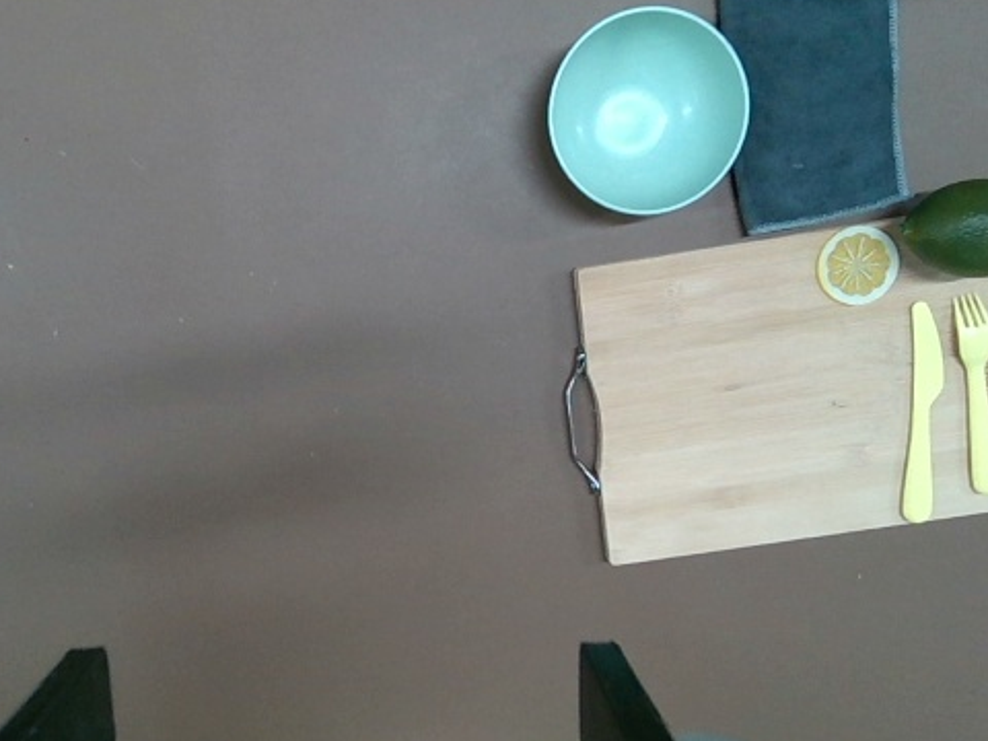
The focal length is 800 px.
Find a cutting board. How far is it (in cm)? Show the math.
Position in the image: (754, 396)
Opposite edges: (791, 236), (831, 534)
Apparent span = sqrt((831 - 791)^2 + (534 - 236)^2) = 301 px
True span: about 23.6 cm
Distance from the camera = focal length * true span / apparent span = 800 * 23.6 / 301 = 62.7 cm
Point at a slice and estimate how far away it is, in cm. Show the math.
Position in the image: (859, 260)
Opposite edges: (818, 264), (898, 264)
Apparent span = 898 - 818 = 80 px
True span: about 5.9 cm
Distance from the camera = focal length * true span / apparent span = 800 * 5.9 / 80 = 59.0 cm
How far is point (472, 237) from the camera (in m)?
0.593
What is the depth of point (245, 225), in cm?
59.3
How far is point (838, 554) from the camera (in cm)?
63.0
